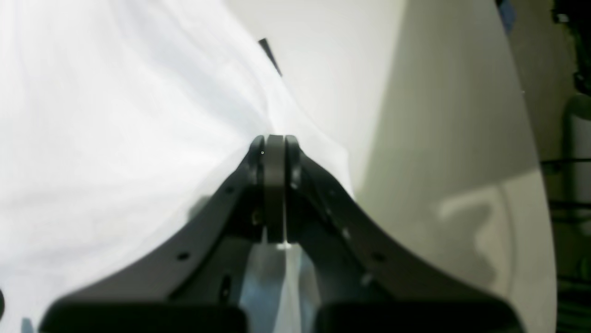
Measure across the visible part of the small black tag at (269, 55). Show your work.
Actual span ≈ 1.7 cm
Opposite edges: (261, 39), (279, 75)
Apparent span = √((279 - 261)² + (75 - 39)²) = 40 px
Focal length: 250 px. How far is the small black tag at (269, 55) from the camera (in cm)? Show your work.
Distance from the camera = focal length × actual span / apparent span = 250 × 1.7 / 40 = 10.6 cm
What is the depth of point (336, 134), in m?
0.12
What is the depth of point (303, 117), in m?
0.12
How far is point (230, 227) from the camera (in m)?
0.07
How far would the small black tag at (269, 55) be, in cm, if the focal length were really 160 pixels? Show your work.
Distance from the camera = focal length × actual span / apparent span = 160 × 1.7 / 40 = 6.8 cm
